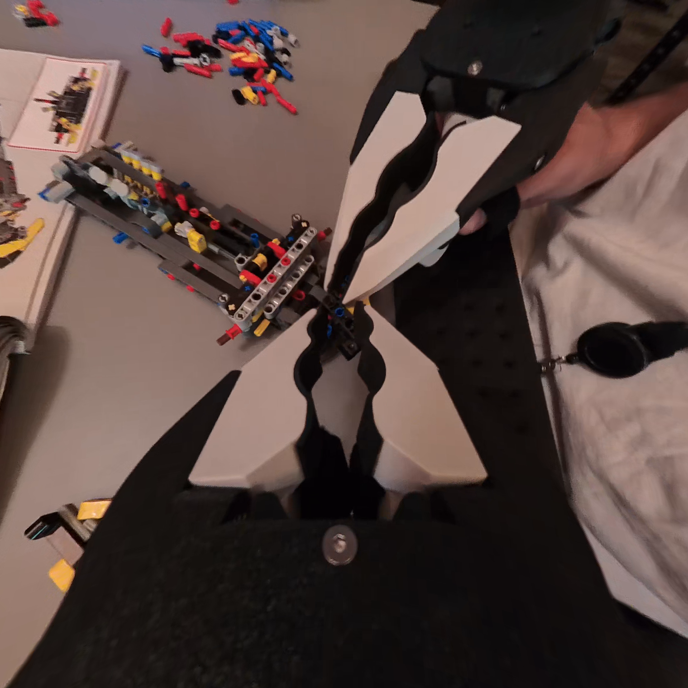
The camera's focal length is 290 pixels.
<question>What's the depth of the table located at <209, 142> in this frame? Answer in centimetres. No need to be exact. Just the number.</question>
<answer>25</answer>
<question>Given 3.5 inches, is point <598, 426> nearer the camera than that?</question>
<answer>No</answer>
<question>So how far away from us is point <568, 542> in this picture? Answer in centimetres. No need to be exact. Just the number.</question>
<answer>5</answer>
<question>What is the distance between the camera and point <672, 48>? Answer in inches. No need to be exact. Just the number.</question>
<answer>20</answer>
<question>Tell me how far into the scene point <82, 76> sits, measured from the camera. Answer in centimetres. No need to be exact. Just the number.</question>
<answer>25</answer>
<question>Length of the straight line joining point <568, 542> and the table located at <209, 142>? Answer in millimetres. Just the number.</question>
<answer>331</answer>
